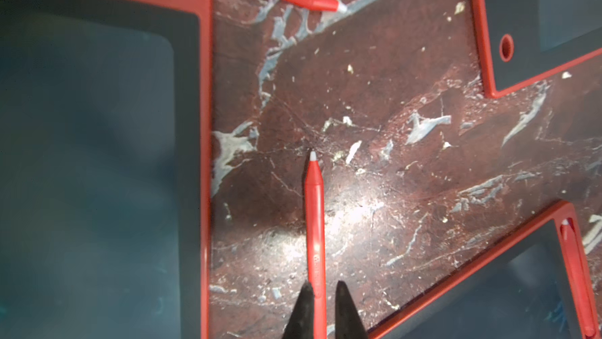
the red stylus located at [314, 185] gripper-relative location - left: 0.4 cm, up: 3.1 cm and forward: 2.9 cm
